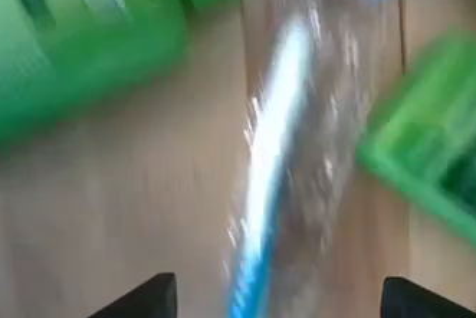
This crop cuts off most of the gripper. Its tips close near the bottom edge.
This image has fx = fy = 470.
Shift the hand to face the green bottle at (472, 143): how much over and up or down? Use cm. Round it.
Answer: right 4 cm, then up 4 cm
